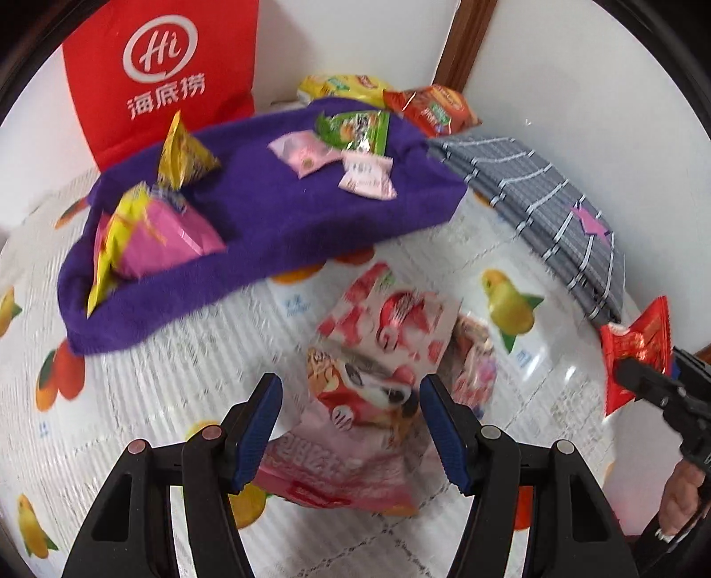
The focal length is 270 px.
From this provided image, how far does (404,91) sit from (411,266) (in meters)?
0.320

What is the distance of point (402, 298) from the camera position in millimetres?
167

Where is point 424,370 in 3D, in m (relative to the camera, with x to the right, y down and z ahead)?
(0.044, 0.036, 0.156)

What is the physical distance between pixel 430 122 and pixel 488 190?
0.147 metres

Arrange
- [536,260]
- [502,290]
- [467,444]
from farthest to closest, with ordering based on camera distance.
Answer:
[536,260] > [502,290] > [467,444]

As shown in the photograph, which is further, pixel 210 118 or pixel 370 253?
pixel 210 118

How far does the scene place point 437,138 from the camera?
0.961 feet

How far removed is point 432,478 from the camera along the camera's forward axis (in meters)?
0.131

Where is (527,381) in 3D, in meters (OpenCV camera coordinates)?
(0.133, 0.054, 0.169)

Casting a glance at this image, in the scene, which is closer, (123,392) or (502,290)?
(123,392)

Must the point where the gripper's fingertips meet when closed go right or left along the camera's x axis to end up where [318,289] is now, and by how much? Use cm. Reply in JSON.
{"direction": "left", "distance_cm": 2.1}

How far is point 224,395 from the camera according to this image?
0.462 ft

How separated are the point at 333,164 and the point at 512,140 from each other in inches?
14.79

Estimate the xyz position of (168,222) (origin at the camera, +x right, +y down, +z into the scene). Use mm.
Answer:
(-105, -50, 126)

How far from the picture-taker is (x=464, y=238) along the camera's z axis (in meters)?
0.239

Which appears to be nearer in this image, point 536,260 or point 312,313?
point 312,313

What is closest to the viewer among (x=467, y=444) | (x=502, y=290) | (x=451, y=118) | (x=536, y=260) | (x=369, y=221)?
(x=467, y=444)

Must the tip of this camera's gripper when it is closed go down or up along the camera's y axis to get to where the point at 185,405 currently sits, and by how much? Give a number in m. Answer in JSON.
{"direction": "down", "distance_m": 0.022}

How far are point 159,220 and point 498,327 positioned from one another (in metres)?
0.244

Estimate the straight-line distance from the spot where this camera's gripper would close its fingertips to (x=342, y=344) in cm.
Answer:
3.6

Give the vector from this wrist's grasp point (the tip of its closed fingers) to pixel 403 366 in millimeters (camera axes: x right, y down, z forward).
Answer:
(31, -2, 24)

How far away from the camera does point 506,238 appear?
0.249 m

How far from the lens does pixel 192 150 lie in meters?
0.179

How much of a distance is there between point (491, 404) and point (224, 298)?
0.630 feet

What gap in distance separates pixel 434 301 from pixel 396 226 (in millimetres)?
73

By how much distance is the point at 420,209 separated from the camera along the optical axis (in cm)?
20.6

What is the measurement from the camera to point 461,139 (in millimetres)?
308
